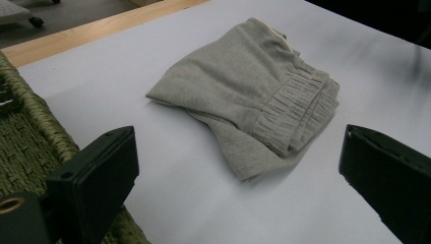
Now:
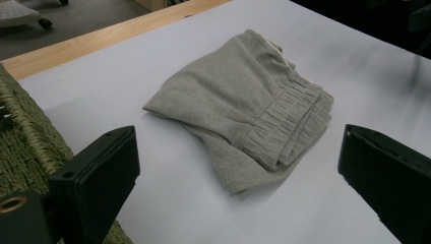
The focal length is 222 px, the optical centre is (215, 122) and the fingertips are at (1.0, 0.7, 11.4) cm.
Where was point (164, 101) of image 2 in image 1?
[168, 88]
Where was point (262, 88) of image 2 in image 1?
[268, 75]
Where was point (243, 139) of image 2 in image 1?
[252, 124]
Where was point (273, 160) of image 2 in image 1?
[285, 144]
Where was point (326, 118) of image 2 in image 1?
[334, 104]
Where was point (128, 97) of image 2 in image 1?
[130, 85]
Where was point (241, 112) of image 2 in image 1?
[248, 98]
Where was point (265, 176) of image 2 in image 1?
[277, 161]
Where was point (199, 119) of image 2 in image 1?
[206, 105]
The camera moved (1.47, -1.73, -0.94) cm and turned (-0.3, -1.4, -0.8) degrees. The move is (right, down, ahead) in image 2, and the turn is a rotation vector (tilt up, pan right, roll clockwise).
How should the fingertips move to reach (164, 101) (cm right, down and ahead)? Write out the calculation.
Same point in image 1: (168, 88)
Lens distortion: small
With the camera's turn undone = (168, 88) rotated by (0.3, 1.4, 0.8) degrees = (174, 86)
Parallax in y = 86 - 101 = -15 px
Pixels from centre = 86 - 122 = -36 px
Depth = (focal length · move down - pixels from centre · move ahead) / parallax = (222 · (-1.73) - (-36) · (-0.94)) / (-15) = (-384.06 - 33.84) / (-15) = -417.9 / (-15) = 27.9 cm
Right of the camera = (x - centre x) · depth / focal length = (164 - 215) · 27.9 / 222 = -6.4 cm
Down from the camera = (y - centre y) · depth / focal length = (101 - 122) · 27.9 / 222 = -2.6 cm
Offset = (right, down, depth) - fingertips = (-6.4, -2.6, 27.9) - (1.0, 0.7, 11.4) = (-7.4, -3.3, 16.5) cm
Is that point where the fingertips would close? no
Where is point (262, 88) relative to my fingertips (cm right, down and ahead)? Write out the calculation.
Same point in image 1: (268, 75)
Lens distortion: small
With the camera's turn undone = (268, 75) rotated by (0.3, 1.4, 0.8) degrees = (274, 74)
Parallax in y = 74 - 88 = -14 px
Pixels from centre = 74 - 122 = -48 px
Depth = (focal length · move down - pixels from centre · move ahead) / parallax = (222 · (-1.73) - (-48) · (-0.94)) / (-14) = (-384.06 - 45.12) / (-14) = -429.18 / (-14) = 30.7 cm
Right of the camera = (x - centre x) · depth / focal length = (262 - 215) · 30.7 / 222 = 6.5 cm
Down from the camera = (y - centre y) · depth / focal length = (88 - 122) · 30.7 / 222 = -4.7 cm
Offset = (right, down, depth) - fingertips = (6.5, -4.7, 30.7) - (1.0, 0.7, 11.4) = (5.5, -5.4, 19.3) cm
Is that point where the fingertips would close? no
